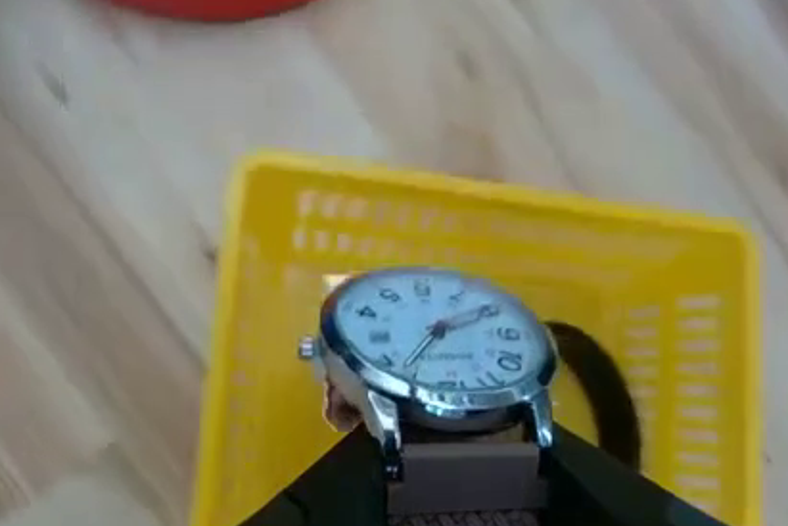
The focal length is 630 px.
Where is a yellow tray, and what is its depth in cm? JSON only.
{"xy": [639, 273], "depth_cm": 20.6}
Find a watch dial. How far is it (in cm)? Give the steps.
Position in the image: (440, 329)
Endpoints: (335, 322), (544, 337)
Apparent size = √((544 - 335)² + (337 - 322)²) = 210 px
Physical size ≈ 3.5 cm
Distance from the camera = focal length · physical size / apparent size = 630 · 3.5 / 210 = 10.5 cm
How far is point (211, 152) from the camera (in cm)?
21.0
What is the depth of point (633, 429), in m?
0.209
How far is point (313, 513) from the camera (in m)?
0.069
